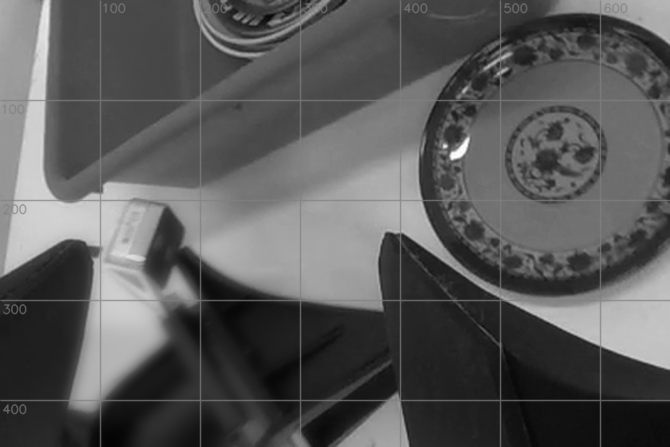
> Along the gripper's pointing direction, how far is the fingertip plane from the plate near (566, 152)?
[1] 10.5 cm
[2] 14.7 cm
[2]
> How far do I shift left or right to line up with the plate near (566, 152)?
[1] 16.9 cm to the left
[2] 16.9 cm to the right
[2]
